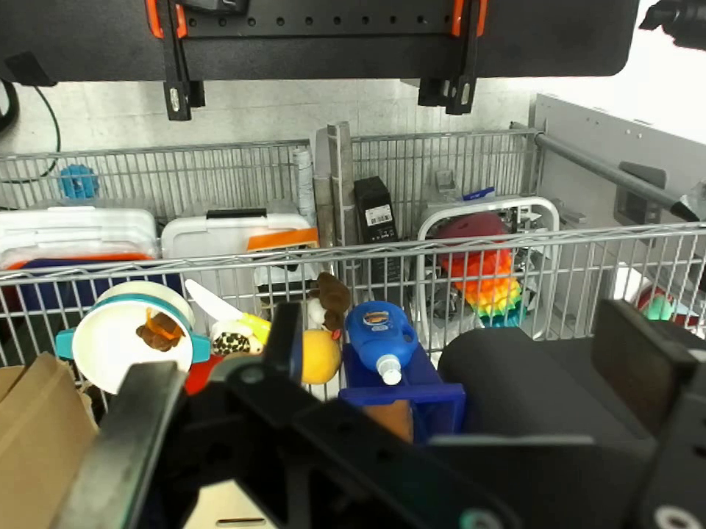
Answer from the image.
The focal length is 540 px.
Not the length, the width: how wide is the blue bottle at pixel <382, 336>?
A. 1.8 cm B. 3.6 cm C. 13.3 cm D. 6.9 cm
D.
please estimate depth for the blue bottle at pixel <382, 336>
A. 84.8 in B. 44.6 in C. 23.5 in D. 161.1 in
C.
